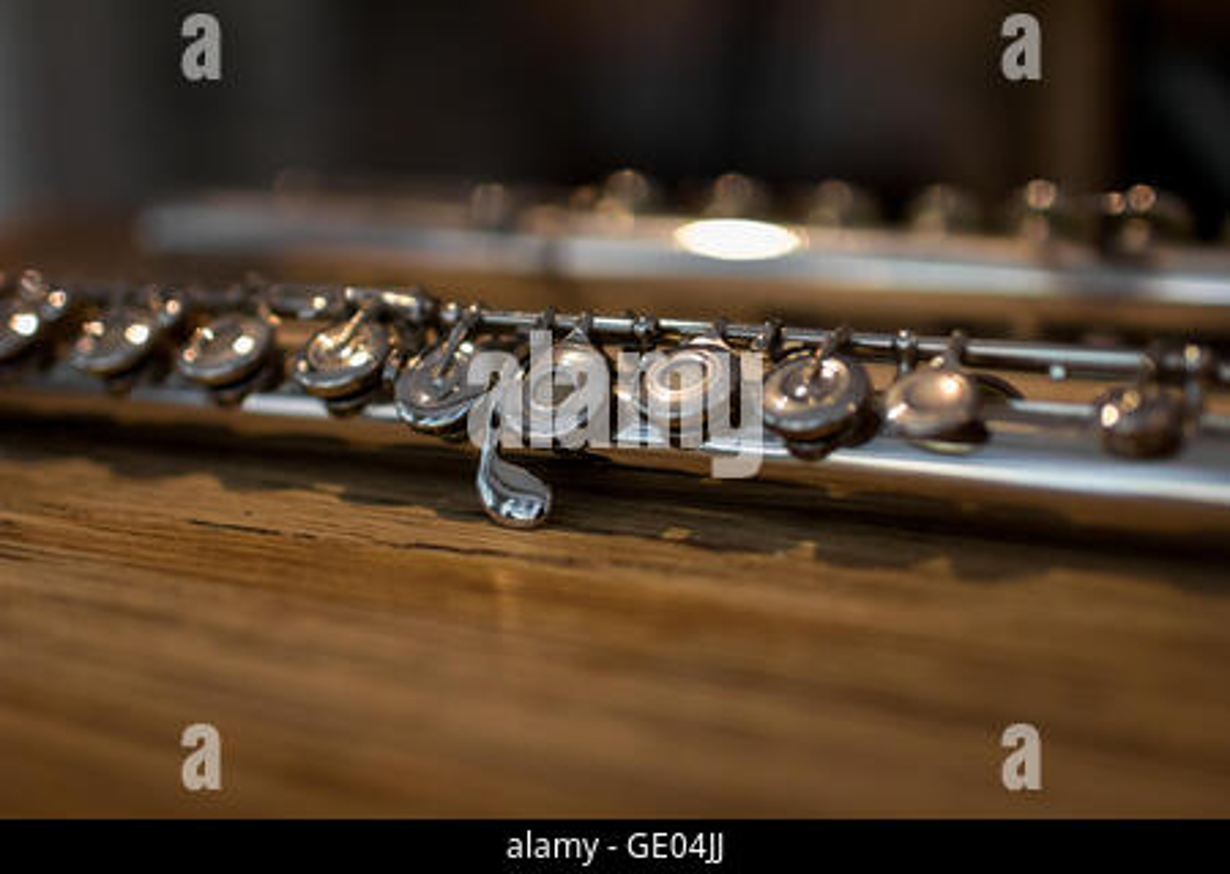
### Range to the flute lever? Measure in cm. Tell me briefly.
Looks like 28.1 centimetres.

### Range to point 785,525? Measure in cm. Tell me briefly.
Looks like 27.7 centimetres.

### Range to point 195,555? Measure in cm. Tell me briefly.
Looks like 27.5 centimetres.

